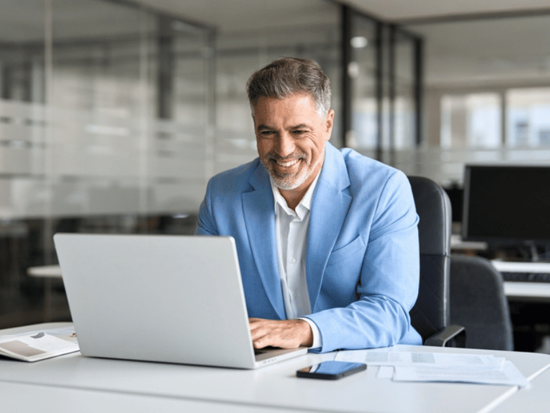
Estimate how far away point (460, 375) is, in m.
1.358
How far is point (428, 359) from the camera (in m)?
1.533
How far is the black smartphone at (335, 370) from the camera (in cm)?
138.5
